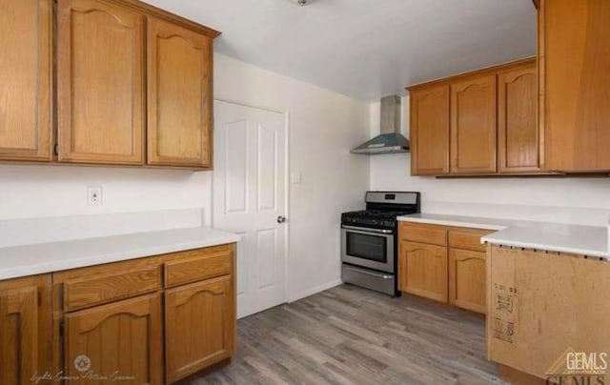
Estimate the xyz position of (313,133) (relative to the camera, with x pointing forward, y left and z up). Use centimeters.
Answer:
(334, -9, 65)

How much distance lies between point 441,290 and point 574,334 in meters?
1.34

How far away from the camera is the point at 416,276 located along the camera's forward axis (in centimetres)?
314

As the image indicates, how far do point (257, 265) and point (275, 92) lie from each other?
1.67 metres

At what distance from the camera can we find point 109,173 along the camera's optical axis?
1975mm

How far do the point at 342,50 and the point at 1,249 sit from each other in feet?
8.29

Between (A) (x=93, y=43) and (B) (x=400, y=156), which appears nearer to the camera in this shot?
(A) (x=93, y=43)

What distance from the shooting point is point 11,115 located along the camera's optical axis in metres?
1.44

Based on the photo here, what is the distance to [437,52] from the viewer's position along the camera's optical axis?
2.49m

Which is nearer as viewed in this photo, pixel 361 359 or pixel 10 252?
pixel 10 252

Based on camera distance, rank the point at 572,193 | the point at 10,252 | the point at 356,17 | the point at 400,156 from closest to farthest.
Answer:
the point at 10,252 < the point at 356,17 < the point at 572,193 < the point at 400,156

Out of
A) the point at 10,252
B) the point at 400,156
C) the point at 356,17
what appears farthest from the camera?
the point at 400,156

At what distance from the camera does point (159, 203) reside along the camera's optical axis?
86.2 inches

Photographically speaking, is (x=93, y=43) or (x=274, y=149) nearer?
(x=93, y=43)

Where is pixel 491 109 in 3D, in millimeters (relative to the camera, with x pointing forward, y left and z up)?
(2803, -1727, 773)

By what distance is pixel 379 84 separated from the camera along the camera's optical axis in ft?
10.7

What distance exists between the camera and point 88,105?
164cm

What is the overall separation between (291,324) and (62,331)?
5.57ft

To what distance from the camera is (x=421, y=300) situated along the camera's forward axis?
3.17m

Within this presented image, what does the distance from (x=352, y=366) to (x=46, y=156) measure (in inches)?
86.2

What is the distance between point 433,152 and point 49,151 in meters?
3.13

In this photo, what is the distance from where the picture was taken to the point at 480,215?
3191 millimetres

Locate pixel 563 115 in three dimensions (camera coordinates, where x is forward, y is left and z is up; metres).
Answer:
(1.63, -1.39, 0.41)
